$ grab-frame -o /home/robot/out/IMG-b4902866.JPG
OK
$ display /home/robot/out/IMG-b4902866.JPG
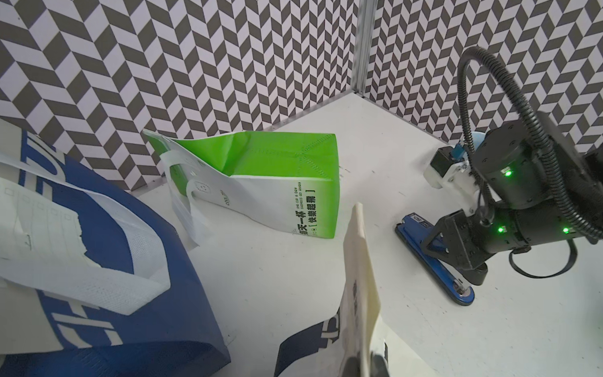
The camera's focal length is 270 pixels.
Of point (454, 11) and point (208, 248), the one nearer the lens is point (208, 248).
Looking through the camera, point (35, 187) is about 23.3 centimeters away.
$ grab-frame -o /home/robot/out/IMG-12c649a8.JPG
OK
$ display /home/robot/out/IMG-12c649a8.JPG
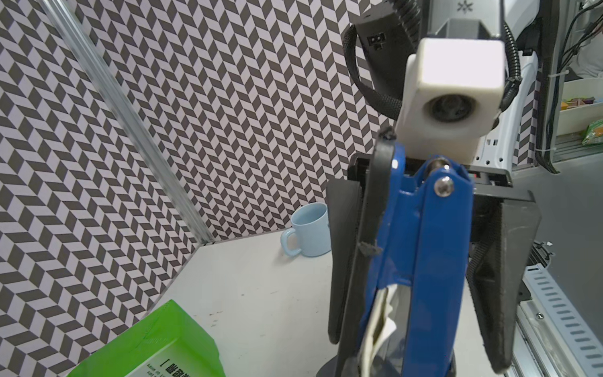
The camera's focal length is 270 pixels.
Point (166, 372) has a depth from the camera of 41.0 centimeters.
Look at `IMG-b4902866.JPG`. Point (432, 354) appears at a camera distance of 30.5 centimeters.
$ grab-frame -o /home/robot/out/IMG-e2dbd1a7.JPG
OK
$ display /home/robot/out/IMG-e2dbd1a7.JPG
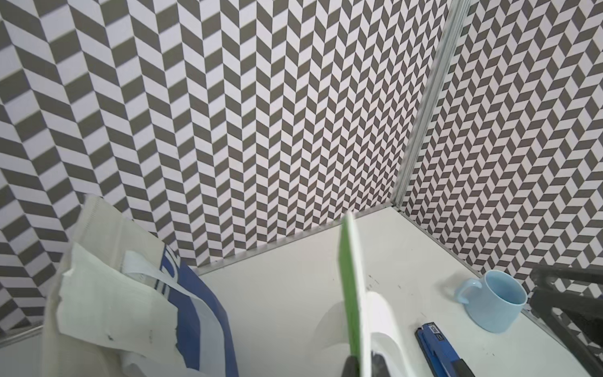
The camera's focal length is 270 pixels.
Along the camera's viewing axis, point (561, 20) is 45.1 centimeters out.
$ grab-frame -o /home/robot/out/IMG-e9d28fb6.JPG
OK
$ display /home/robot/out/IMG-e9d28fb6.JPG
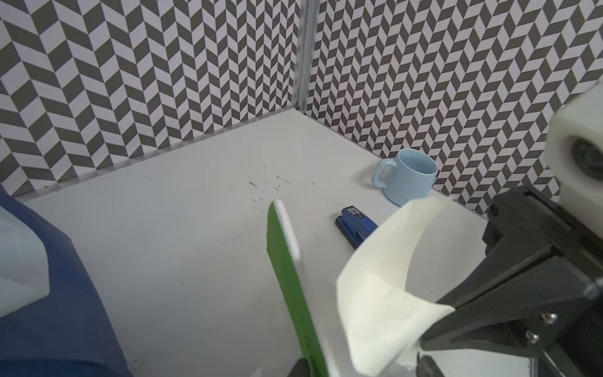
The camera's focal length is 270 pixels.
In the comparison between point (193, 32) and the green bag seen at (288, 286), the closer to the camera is the green bag seen at (288, 286).
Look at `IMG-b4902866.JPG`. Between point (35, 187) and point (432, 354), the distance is 40.9 centimeters.
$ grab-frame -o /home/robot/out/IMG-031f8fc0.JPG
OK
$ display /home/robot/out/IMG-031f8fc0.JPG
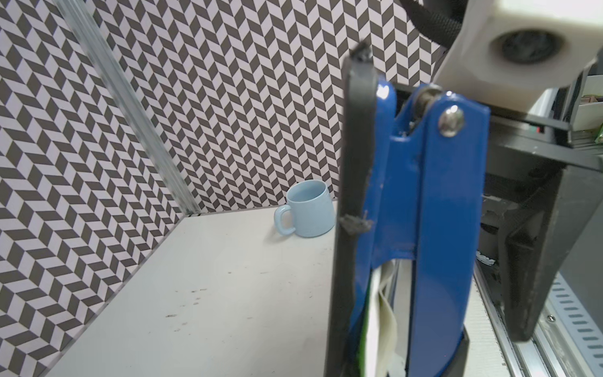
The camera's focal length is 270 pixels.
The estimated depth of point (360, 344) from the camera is 7.9 centimeters.
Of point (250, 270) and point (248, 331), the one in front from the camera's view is point (248, 331).
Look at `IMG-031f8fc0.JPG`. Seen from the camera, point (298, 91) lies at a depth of 65.8 centimeters.
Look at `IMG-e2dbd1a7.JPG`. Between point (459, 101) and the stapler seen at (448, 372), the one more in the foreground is the stapler seen at (448, 372).
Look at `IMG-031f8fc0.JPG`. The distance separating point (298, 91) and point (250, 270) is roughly 39.4 centimeters.
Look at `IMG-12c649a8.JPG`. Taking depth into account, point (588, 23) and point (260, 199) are 82.8 centimeters apart.
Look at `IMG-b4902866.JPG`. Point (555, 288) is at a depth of 35.5 centimeters.
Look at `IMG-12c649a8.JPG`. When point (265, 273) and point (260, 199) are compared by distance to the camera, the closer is point (265, 273).
